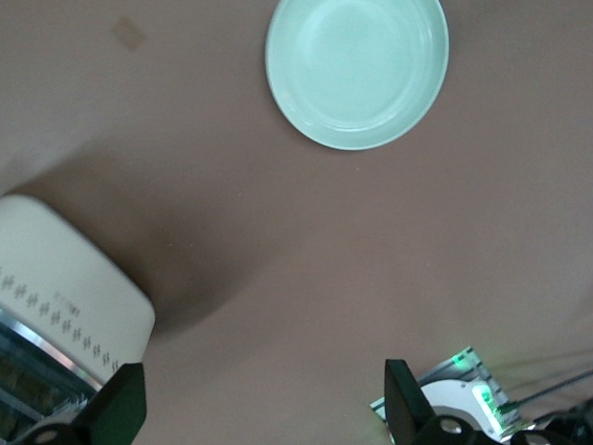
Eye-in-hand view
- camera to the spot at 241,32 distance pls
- 43.5 centimeters
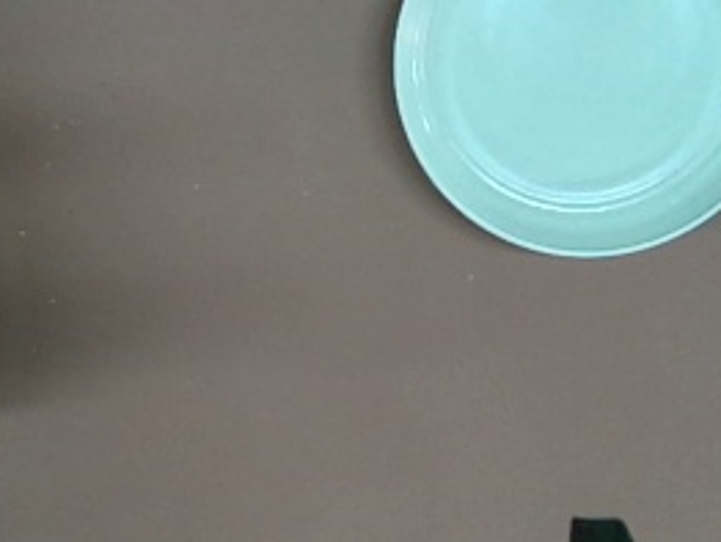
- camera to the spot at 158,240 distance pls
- 56.0 centimeters
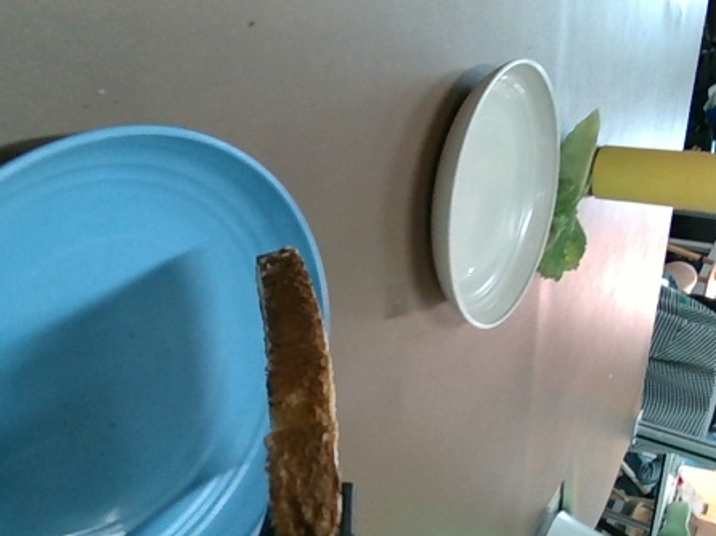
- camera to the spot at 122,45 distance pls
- 22.1 centimeters
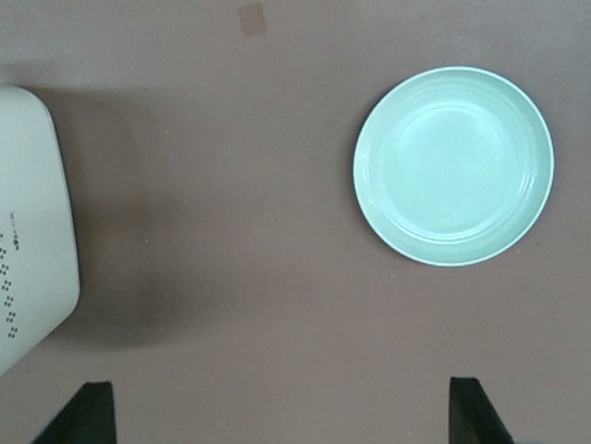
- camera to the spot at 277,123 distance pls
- 57.1 centimeters
